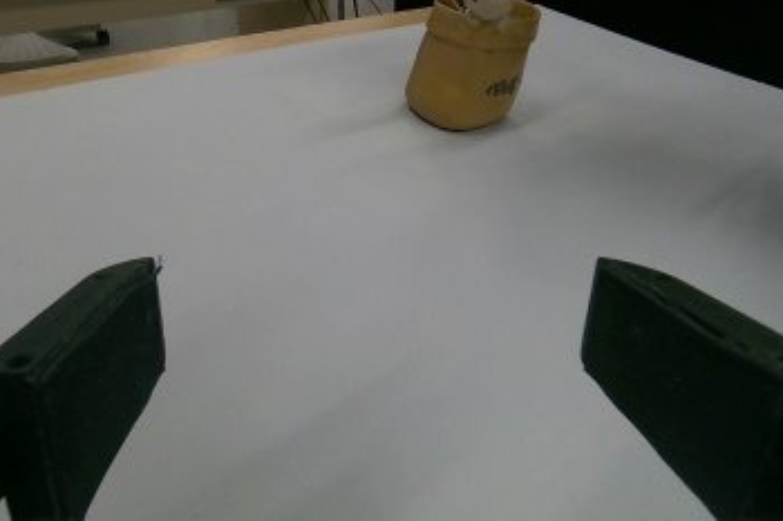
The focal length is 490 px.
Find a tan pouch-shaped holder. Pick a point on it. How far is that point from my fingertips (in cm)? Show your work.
Where the fingertips would meet: at (364, 284), depth: about 11.4 cm
Tan pouch-shaped holder: at (466, 77), depth: about 32.9 cm
Forward = object depth - fingertip depth = 32.9 - 11.4 = 21.5 cm
Right of the fingertips: about 8.8 cm
Down from the fingertips: about -12.7 cm
Distance = sqrt(forward^2 + right^2 + down^2) = sqrt(21.5^2 + 8.8^2 + (-12.7)^2) = 26.5 cm
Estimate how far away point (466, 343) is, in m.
0.213
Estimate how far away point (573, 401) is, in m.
0.194
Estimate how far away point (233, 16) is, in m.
2.325
